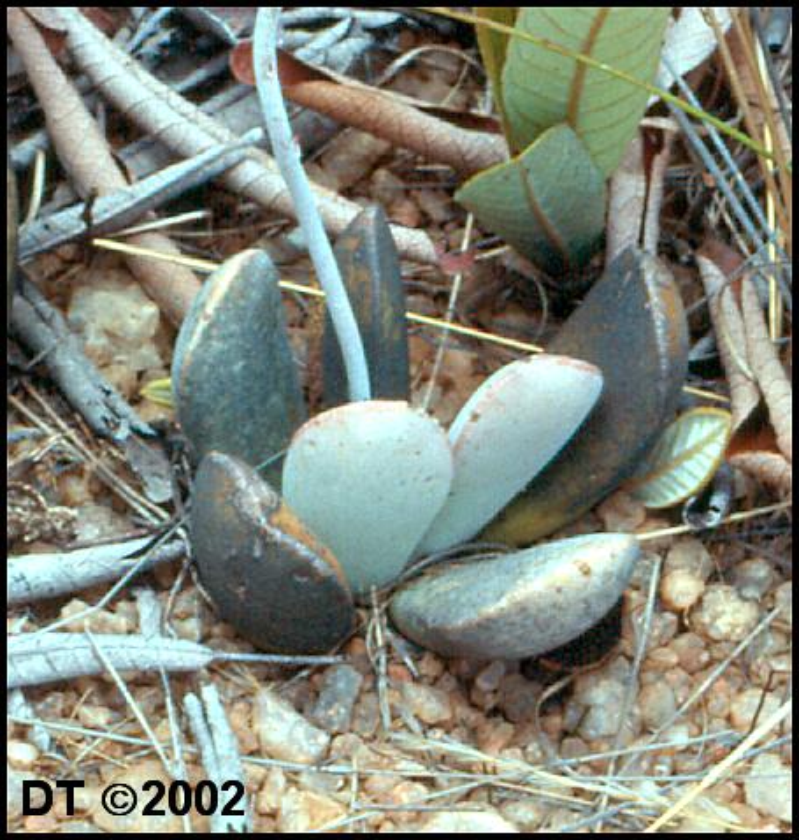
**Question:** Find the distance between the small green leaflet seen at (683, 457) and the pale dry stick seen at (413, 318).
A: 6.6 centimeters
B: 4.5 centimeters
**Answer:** A: 6.6 centimeters

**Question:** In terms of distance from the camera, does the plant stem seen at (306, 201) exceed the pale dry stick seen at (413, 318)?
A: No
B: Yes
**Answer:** A: No

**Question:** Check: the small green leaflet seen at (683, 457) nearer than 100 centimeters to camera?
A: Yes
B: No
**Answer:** A: Yes

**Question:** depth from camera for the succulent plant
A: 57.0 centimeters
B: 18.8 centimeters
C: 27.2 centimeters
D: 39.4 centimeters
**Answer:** D: 39.4 centimeters

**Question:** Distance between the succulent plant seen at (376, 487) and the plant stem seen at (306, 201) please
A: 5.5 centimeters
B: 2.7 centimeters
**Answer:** A: 5.5 centimeters

